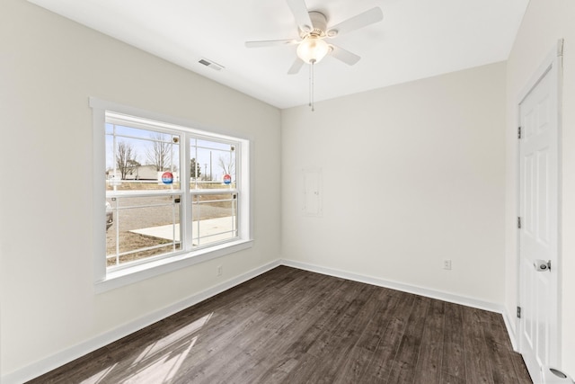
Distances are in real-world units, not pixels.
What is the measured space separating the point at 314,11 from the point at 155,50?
1.65 m

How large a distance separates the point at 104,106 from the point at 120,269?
1.56 metres

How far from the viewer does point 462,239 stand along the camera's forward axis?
2943mm

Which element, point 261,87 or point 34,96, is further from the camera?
point 261,87

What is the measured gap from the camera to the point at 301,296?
3.19 m

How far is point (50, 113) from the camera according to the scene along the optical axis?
1893 mm

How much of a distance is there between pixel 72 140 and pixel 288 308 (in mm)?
2676

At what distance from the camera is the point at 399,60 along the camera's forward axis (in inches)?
105

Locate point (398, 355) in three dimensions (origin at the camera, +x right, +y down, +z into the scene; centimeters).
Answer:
(94, 139, 207)

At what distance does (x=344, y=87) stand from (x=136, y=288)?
11.4 ft

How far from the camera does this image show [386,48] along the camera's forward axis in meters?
2.41

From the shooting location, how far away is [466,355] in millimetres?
2059

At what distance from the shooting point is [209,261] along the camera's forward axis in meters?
3.18

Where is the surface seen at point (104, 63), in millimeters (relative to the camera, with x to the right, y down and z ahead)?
(-1630, -1146, 2178)

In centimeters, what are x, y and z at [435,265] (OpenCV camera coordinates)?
(188, 94, 311)

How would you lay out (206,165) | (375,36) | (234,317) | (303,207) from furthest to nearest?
(303,207), (206,165), (234,317), (375,36)

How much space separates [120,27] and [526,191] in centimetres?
365

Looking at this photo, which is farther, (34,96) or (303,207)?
(303,207)

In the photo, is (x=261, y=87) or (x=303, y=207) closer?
(x=261, y=87)

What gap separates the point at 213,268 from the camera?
10.6 feet

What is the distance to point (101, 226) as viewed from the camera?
2.17 meters

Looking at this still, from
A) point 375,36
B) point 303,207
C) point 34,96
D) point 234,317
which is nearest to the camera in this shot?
point 34,96

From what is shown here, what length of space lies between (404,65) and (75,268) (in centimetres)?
379
